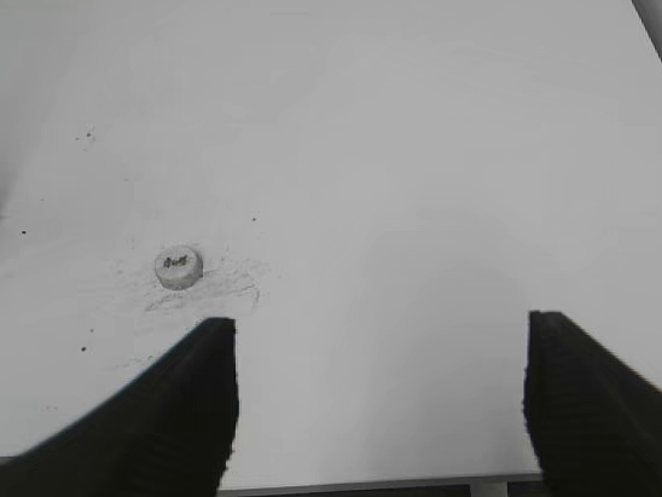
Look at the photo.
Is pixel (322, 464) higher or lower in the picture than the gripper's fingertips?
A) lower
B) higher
A) lower
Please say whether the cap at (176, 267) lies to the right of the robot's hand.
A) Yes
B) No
B) No
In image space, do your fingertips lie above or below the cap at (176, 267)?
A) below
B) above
A) below
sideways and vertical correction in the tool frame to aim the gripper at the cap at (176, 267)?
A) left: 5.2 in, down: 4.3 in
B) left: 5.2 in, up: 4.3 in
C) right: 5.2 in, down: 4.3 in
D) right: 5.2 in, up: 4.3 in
A) left: 5.2 in, down: 4.3 in
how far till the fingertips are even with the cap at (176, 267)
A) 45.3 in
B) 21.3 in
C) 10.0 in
C) 10.0 in
